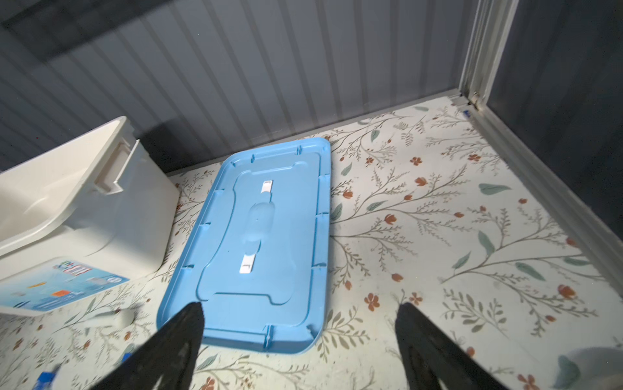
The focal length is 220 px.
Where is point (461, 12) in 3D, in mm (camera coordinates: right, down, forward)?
(265, -271, 356)

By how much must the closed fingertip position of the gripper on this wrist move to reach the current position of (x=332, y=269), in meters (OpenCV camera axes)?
(0.043, 0.047, 0.190)

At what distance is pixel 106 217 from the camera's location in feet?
0.983

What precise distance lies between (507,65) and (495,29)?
57 mm

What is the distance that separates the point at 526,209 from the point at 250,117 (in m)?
0.479

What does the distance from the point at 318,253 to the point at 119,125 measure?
1.245ft

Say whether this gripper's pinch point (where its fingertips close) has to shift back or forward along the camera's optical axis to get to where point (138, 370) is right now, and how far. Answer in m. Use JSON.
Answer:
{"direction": "back", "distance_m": 0.034}

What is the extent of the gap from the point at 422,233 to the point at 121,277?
46.2cm

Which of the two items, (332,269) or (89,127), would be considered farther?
(89,127)

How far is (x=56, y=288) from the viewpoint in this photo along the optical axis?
0.341m

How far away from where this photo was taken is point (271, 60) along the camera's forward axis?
16.04 inches

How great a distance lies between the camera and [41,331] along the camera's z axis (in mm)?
383

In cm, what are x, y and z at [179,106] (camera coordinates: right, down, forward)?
(-26.1, -16.9, 47.4)

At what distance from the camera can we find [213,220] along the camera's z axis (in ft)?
1.321

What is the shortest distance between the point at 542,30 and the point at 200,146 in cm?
63.6

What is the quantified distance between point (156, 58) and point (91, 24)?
99 mm

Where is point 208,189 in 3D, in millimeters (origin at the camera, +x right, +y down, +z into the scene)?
(-198, -1, 474)

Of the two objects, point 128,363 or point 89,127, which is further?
point 89,127

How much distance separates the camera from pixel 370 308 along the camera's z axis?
0.245 metres

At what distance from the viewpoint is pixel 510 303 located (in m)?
0.210

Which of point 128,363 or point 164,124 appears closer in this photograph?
point 128,363

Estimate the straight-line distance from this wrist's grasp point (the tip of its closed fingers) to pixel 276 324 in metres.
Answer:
0.197

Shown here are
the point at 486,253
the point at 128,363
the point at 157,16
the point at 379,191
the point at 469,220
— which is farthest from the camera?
the point at 157,16

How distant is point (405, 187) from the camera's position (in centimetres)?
32.2

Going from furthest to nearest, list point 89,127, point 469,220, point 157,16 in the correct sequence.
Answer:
point 89,127
point 157,16
point 469,220

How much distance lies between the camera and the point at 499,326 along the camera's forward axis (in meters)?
0.203

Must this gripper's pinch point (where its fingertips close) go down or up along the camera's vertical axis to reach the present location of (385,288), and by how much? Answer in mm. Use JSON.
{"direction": "down", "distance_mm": 56}
